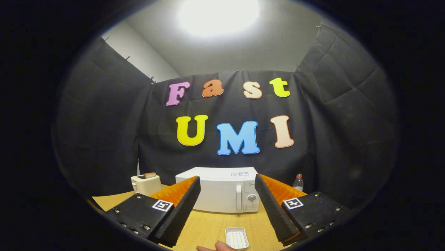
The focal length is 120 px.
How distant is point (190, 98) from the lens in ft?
3.77

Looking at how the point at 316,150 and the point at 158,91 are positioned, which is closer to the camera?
the point at 316,150

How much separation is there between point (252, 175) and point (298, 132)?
598 millimetres

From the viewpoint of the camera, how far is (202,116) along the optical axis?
1055 mm

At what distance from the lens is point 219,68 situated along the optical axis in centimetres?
221.6

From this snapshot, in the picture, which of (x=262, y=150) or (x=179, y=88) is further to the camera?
(x=179, y=88)

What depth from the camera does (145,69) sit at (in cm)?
143.4

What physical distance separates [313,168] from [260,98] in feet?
2.73

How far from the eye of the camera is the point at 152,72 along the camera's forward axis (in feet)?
5.33

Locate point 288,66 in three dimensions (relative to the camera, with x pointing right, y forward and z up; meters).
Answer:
(1.351, 1.845, 1.457)

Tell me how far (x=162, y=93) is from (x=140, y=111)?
353 millimetres

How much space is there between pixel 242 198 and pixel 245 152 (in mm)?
490

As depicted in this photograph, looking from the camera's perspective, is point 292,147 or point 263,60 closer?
point 292,147

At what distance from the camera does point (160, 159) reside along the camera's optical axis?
3.102 ft

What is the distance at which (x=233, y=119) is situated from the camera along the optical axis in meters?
0.99

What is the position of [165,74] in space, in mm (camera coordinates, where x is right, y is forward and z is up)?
(-1183, 1961, 1202)

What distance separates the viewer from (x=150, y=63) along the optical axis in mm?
1520
